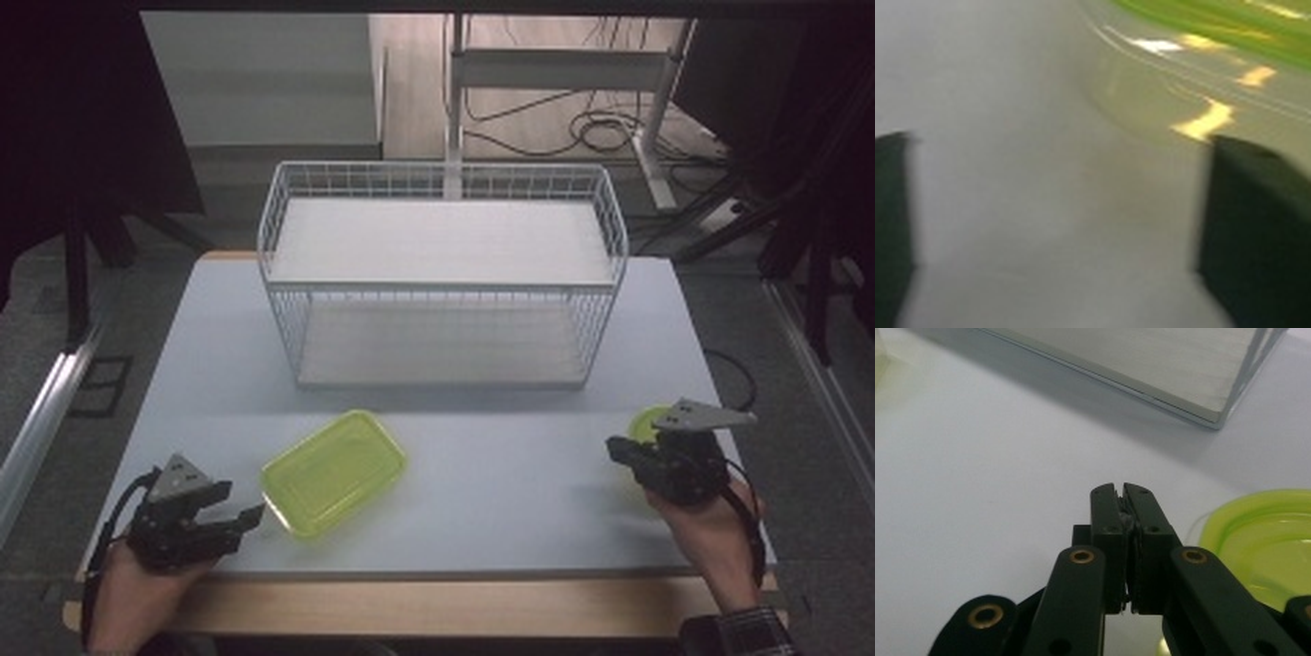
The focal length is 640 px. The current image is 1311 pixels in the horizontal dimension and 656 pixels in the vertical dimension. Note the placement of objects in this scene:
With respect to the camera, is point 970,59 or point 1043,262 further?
point 970,59

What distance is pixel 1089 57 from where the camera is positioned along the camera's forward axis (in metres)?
0.158

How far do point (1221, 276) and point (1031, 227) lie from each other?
46 mm

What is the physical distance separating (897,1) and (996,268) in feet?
0.241

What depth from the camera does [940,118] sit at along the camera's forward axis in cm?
14.1

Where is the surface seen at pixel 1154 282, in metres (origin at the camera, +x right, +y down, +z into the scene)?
(0.012, 0.024, 0.132)

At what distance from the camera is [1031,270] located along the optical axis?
12.8cm

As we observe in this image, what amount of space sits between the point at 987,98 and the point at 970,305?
0.162 ft

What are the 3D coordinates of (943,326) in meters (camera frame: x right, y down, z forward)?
(-0.029, 0.031, 0.119)

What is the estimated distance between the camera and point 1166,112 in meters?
0.153

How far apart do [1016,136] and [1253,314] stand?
70 millimetres

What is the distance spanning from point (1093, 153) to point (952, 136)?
0.104 ft

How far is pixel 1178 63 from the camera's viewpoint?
0.522 feet

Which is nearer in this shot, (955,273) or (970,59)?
(955,273)

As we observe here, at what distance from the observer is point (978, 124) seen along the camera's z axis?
142mm

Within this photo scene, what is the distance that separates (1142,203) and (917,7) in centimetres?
7.3

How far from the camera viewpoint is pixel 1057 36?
6.25 inches

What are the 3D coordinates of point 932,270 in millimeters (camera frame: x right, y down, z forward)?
(-32, 21, 124)

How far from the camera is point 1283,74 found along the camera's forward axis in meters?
0.161

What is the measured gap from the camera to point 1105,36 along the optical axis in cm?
16.1
